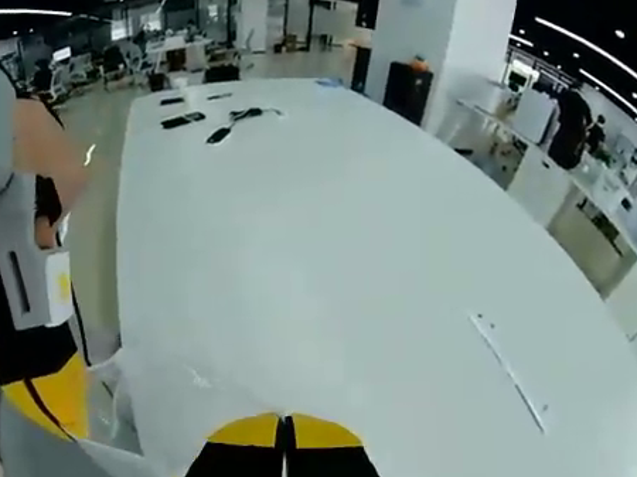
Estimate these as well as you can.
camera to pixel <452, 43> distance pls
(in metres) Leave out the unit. 1.99
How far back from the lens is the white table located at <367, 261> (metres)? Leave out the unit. 0.56
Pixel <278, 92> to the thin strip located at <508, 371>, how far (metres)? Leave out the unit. 1.41
